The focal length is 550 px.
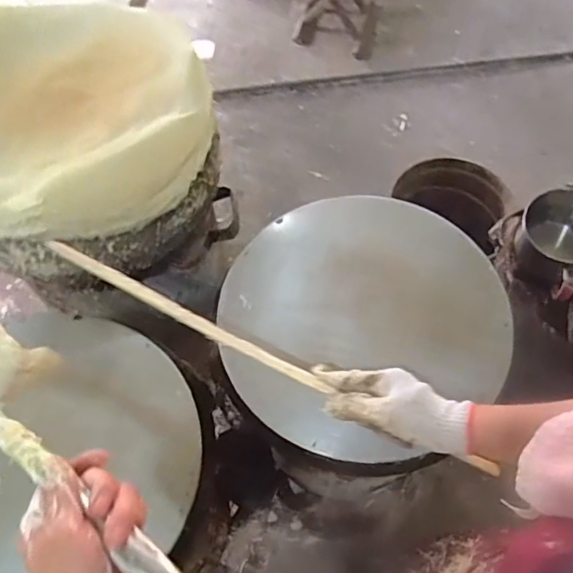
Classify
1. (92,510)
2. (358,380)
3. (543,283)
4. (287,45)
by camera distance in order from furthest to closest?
(287,45), (543,283), (358,380), (92,510)

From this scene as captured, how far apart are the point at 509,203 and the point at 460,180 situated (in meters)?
0.134

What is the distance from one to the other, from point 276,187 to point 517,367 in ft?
4.039

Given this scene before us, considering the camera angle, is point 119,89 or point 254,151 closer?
point 119,89

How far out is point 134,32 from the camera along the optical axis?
32.02 inches

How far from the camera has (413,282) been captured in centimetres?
77.5

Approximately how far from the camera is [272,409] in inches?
26.32

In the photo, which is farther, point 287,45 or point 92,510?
point 287,45

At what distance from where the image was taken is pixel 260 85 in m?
2.068

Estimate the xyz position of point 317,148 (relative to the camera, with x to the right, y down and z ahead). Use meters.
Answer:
(0.113, -0.469, 1.980)

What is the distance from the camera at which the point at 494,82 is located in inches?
81.95

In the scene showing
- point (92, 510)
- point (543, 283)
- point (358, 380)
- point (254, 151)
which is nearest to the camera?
point (92, 510)

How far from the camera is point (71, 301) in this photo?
99.2 centimetres

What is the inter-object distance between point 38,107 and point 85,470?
57.8 centimetres

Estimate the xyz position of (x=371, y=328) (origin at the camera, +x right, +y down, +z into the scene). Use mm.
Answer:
(116, 58, 736)

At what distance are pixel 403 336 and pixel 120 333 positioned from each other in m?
0.373

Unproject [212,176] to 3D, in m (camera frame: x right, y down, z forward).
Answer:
(-0.109, -0.161, 0.871)

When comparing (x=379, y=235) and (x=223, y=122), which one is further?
(x=223, y=122)

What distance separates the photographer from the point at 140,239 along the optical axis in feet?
2.608

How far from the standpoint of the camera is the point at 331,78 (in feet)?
6.883

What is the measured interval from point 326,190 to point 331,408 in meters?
1.410

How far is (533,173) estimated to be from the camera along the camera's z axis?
197.5cm

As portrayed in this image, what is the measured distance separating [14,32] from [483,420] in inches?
30.39
